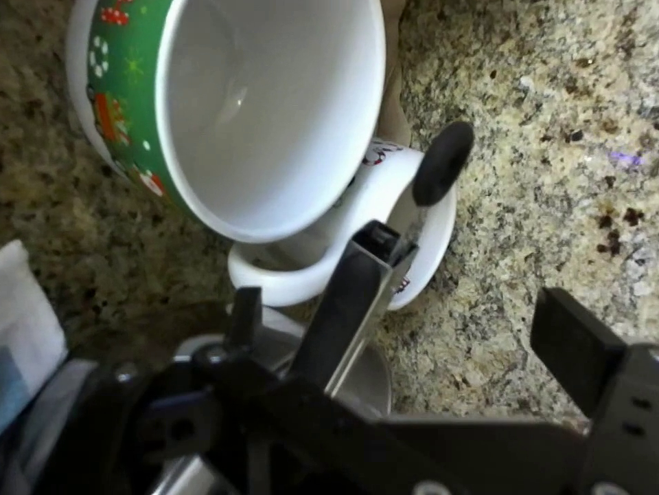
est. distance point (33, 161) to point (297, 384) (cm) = 16.9
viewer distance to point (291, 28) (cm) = 22.4
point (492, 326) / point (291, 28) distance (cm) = 23.4
